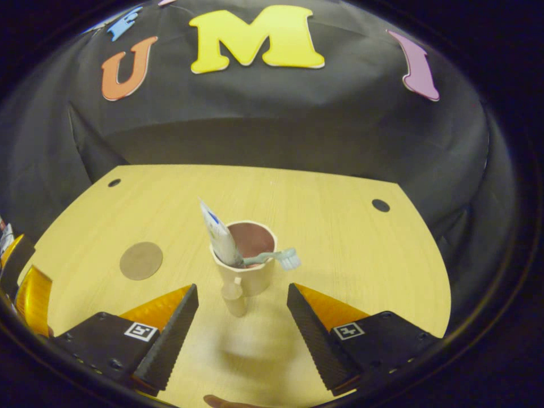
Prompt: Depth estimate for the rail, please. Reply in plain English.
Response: I can't spot any rail.

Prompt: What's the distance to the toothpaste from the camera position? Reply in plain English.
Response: From where the picture was taken, the toothpaste is about 5.5in away.

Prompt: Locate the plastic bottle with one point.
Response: I'd need a view that shows the plastic bottle, and this one doesn't.

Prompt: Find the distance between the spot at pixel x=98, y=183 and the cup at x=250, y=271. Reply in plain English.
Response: The spot at pixel x=98, y=183 and the cup at x=250, y=271 sit about 29.4in from each other.

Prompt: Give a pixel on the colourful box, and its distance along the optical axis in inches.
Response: I can't answer that: there isn't a colourful box in the photo.

